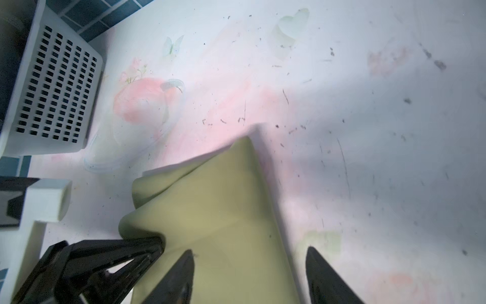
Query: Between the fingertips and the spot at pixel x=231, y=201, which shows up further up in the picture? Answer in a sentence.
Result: In the picture, the spot at pixel x=231, y=201 appears further up.
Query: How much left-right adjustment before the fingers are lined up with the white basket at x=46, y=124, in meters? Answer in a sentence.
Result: Compared with the fingertips, the white basket at x=46, y=124 sits off to the side by 0.335 m to the left.
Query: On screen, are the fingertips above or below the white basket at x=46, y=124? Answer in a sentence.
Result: The fingertips appear below the white basket at x=46, y=124 in the 2D image.
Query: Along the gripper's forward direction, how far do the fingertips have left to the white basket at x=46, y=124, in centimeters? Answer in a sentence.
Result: The white basket at x=46, y=124 lies ahead of the gripper tips, along the gripper axis, by 22.5 cm.
